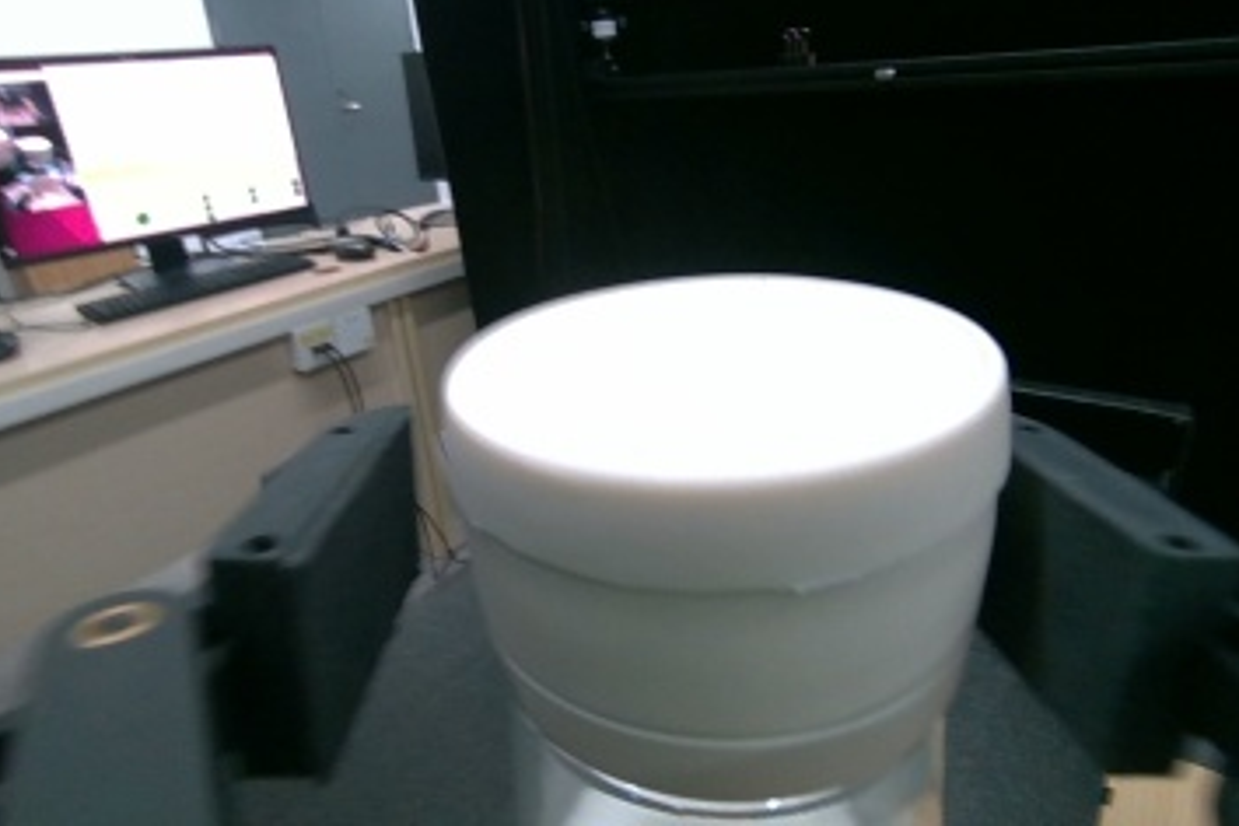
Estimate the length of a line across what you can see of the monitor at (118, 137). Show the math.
Real size ≈ 34.6 cm
Edges: (115, 53), (123, 242)
Apparent size = √((123 − 115)² + (242 − 53)²) = 189 px
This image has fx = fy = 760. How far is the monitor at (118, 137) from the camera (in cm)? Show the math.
Distance from the camera = focal length × real size / apparent size = 760 × 34.6 / 189 = 139.1 cm
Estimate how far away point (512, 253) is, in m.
1.447
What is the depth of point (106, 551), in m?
1.283
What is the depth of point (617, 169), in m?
1.434
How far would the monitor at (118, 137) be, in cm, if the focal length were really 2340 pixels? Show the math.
Distance from the camera = focal length × real size / apparent size = 2340 × 34.6 / 189 = 428.4 cm
